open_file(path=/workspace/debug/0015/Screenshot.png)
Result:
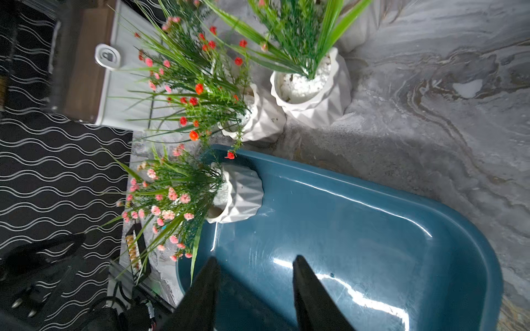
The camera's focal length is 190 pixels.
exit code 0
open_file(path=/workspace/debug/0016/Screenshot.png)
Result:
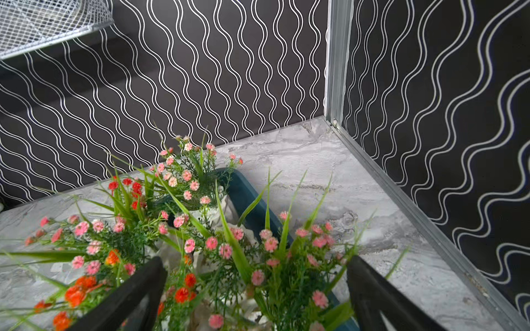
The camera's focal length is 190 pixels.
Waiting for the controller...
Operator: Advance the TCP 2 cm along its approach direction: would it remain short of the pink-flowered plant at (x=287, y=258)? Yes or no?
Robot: yes
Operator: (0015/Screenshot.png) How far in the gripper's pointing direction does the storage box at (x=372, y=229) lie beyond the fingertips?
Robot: 11.0 cm
